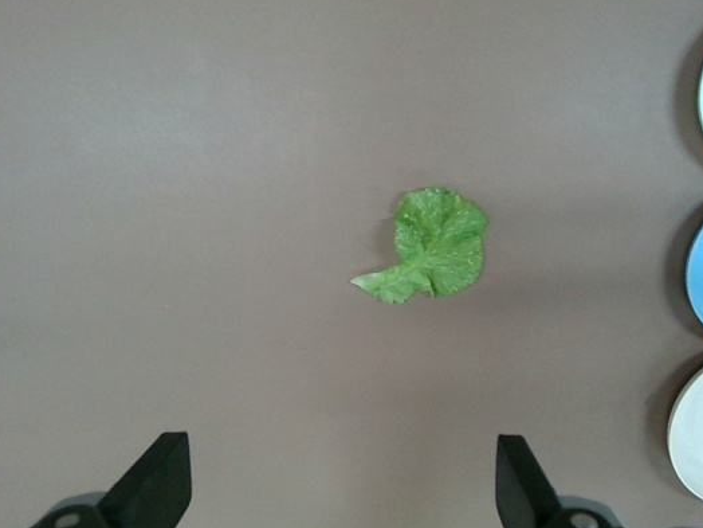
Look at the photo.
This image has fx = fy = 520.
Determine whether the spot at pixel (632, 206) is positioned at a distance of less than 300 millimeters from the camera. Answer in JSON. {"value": false}
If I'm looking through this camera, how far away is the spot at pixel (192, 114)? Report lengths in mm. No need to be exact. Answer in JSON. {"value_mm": 586}
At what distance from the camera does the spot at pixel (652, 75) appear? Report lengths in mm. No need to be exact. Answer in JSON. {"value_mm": 578}
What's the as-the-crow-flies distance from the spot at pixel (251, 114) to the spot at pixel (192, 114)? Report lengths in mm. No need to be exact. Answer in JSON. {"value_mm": 65}
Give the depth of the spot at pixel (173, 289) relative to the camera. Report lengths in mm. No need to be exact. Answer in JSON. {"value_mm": 625}
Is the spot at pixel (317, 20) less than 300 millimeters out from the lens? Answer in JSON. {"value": false}
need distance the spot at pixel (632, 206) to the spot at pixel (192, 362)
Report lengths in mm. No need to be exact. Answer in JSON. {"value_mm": 565}
